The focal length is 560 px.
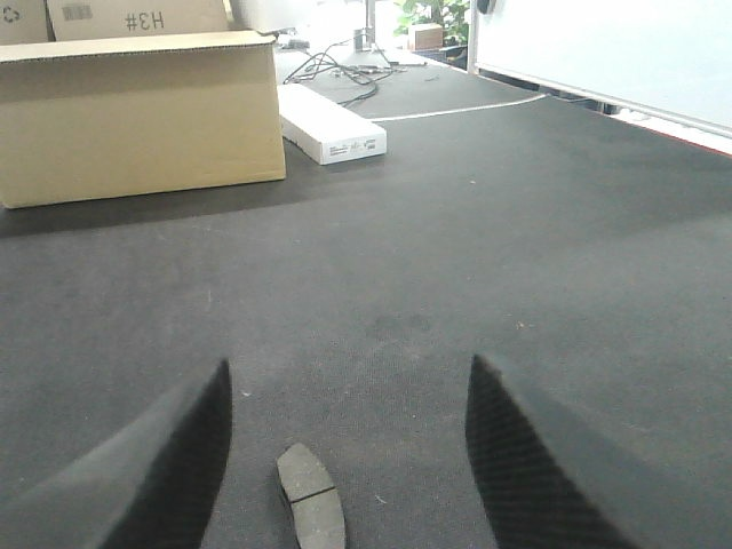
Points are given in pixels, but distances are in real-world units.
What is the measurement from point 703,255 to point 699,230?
78 mm

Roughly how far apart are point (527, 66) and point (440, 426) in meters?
1.384

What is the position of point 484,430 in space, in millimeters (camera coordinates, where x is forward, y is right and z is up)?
(110, 25, -35)

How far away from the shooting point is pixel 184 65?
0.854m

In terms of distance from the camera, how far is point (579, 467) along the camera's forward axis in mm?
77

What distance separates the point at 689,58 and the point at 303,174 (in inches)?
30.39

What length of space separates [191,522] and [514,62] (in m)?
1.738

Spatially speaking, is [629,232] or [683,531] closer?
[683,531]

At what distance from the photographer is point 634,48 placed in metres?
1.225

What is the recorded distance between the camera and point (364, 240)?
0.752m

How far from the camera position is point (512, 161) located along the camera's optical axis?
102.2 centimetres

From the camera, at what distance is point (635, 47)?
1.221 meters

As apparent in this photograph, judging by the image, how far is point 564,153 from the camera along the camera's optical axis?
1.049 m

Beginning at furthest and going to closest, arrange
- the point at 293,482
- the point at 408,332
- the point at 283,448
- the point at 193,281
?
the point at 193,281 → the point at 408,332 → the point at 283,448 → the point at 293,482

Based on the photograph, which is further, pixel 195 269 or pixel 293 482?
pixel 195 269

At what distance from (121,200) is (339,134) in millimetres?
403

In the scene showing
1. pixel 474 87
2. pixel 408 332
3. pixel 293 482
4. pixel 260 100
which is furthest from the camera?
pixel 474 87

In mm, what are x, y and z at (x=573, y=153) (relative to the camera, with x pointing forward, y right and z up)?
(1047, 398, 177)

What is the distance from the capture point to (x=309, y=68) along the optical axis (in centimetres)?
205.4

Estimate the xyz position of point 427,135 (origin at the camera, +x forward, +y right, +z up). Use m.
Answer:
(1.206, 0.150, 0.244)

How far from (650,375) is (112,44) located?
2.562ft

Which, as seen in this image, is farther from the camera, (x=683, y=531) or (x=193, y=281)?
(x=193, y=281)

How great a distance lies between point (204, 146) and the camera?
0.921 m
